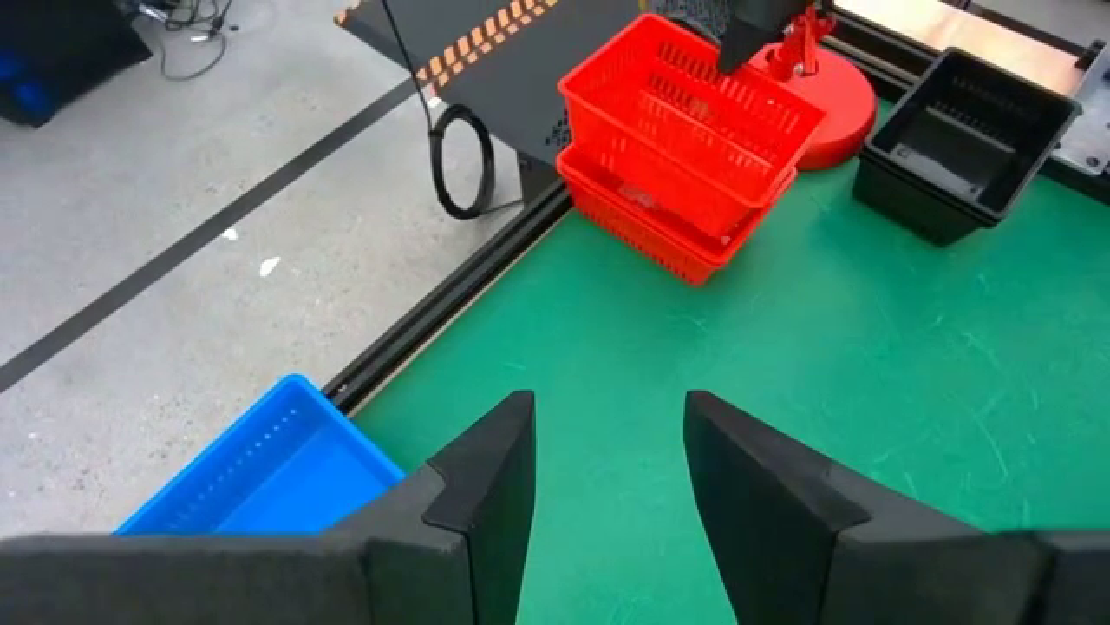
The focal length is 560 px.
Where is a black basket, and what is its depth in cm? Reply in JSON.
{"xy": [958, 150], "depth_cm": 48.8}
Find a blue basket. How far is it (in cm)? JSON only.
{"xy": [290, 469], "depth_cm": 38.0}
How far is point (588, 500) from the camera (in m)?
0.38
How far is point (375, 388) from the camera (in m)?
0.41
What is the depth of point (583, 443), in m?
0.40
